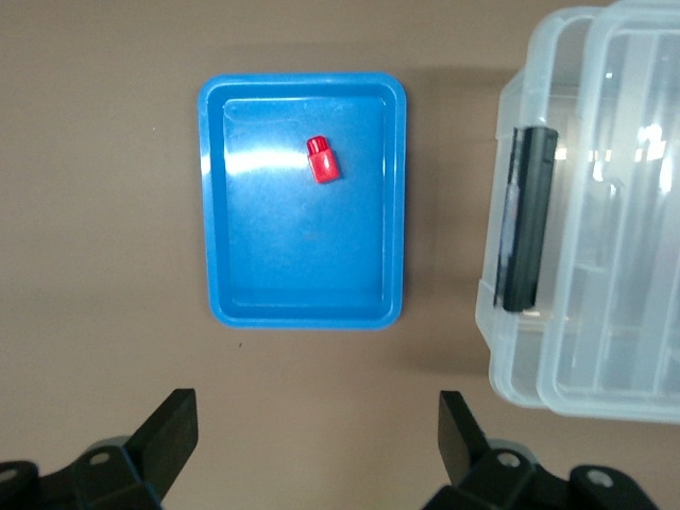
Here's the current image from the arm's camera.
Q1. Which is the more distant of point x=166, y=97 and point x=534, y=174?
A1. point x=166, y=97

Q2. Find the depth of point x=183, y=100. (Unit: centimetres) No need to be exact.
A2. 54 centimeters

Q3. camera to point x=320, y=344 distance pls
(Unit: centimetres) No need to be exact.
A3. 60 centimeters

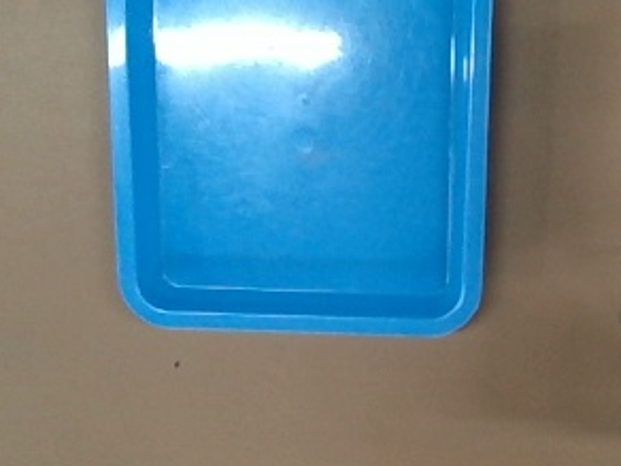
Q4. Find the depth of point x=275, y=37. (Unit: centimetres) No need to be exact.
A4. 60 centimeters

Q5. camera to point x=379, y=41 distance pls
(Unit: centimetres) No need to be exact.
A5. 59 centimeters

